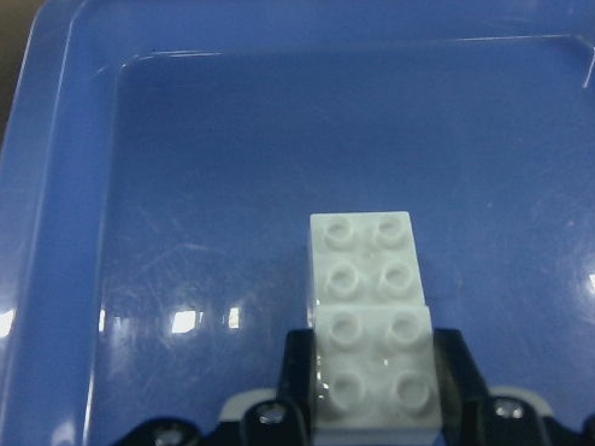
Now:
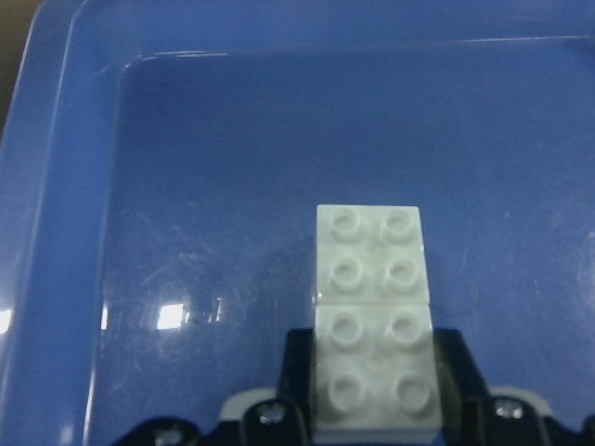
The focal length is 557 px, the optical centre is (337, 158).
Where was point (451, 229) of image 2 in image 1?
[436, 219]
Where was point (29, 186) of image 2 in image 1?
[32, 179]
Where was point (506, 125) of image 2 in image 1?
[489, 121]
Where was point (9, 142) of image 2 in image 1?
[12, 138]
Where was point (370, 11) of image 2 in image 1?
[358, 12]
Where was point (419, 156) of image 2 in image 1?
[406, 150]
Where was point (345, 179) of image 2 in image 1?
[334, 172]
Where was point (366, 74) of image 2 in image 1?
[355, 72]
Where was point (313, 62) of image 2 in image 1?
[304, 61]
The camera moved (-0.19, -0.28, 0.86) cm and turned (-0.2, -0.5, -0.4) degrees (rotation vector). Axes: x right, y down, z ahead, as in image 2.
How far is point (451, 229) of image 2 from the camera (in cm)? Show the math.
Match in image 1: (436, 219)
Lens distortion: small
Corrected for the turn = (436, 219) rotated by (0.2, 0.5, 0.4) degrees = (441, 218)
Disparity in y = 218 - 229 = -11 px
Pixels from centre = 218 - 158 = 60 px
Depth = (focal length × move down - pixels from centre × move ahead) / disparity = (557 × (-0.28) - 60 × 0.86) / (-11) = (-155.96 - 51.6) / (-11) = -207.56 / (-11) = 18.9 cm
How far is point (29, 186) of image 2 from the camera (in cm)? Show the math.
Match in image 1: (32, 179)
Lens distortion: small
Corrected for the turn = (32, 179) rotated by (0.2, 0.5, 0.4) degrees = (38, 175)
Disparity in y = 175 - 186 = -11 px
Pixels from centre = 175 - 158 = 17 px
Depth = (focal length × move down - pixels from centre × move ahead) / disparity = (557 × (-0.28) - 17 × 0.86) / (-11) = (-155.96 - 14.62) / (-11) = -170.58 / (-11) = 15.5 cm
